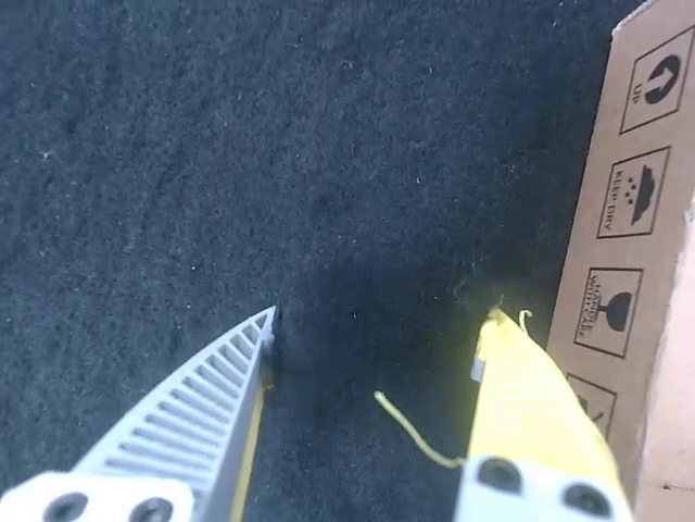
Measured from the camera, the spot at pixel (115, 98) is 15.2 centimetres away.
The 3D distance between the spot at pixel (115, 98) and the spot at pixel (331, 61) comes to 6.8 centimetres.
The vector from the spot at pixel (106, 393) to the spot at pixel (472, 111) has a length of 14.4 centimetres.
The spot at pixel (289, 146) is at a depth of 15.5 centimetres.
